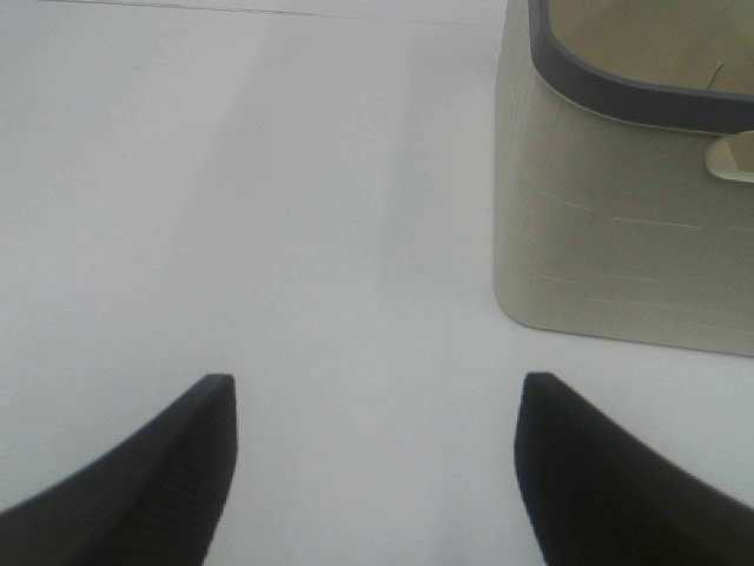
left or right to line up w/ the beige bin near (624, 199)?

right

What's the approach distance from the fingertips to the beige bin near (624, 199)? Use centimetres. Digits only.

20

